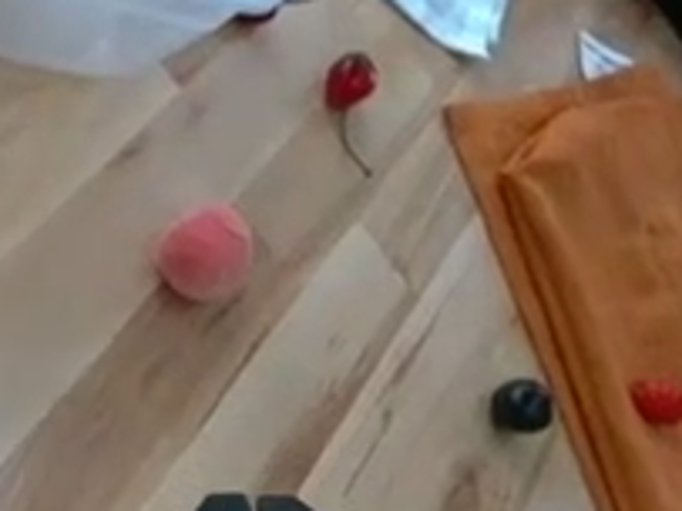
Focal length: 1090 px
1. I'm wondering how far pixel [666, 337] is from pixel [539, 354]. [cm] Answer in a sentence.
As the crow flies, pixel [539, 354] to pixel [666, 337] is 10 cm.
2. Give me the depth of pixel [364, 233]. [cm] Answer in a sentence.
Pixel [364, 233] has a depth from the camera of 46 cm.
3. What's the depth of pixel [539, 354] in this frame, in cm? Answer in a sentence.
The depth of pixel [539, 354] is 52 cm.
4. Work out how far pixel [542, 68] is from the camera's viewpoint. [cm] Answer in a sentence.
In this image, the depth of pixel [542, 68] is roughly 61 cm.
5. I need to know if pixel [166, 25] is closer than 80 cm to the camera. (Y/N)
Y
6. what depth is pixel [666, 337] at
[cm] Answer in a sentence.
In camera coordinates, pixel [666, 337] has a depth of 59 cm.
